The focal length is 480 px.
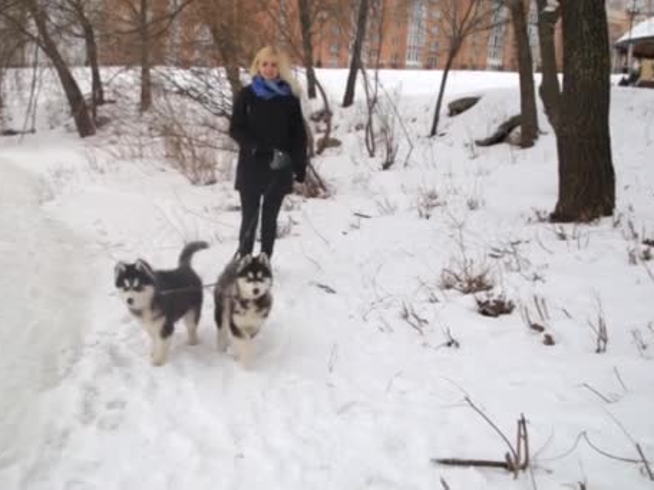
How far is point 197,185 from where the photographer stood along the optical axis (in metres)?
10.7

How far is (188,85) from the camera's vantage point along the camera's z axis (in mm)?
8817

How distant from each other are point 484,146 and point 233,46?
25.6 ft

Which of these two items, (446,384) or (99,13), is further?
(99,13)

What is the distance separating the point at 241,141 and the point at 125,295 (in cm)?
204

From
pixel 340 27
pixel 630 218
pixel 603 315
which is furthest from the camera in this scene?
pixel 340 27

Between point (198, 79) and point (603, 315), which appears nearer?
point (603, 315)

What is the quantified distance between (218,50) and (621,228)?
7090mm

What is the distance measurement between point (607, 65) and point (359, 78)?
702 inches

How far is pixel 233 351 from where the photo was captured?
4.10 metres

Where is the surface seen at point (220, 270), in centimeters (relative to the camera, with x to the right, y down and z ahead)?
(-134, 31, 600)

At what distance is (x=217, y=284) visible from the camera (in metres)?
4.20

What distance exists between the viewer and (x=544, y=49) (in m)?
11.9

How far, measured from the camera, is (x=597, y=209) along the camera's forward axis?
6.38m

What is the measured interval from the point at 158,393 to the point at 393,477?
1787mm

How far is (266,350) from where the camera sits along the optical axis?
415 centimetres

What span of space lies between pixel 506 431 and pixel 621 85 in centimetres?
1819

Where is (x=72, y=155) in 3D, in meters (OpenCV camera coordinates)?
(-8.42, -2.96, 15.60)

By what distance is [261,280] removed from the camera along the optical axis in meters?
3.52

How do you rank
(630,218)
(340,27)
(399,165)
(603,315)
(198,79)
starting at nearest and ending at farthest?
(603,315), (630,218), (198,79), (399,165), (340,27)

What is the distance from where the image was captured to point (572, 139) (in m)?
6.25

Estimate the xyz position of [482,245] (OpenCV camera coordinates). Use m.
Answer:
(1.94, 0.01, 6.17)

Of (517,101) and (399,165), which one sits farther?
(517,101)
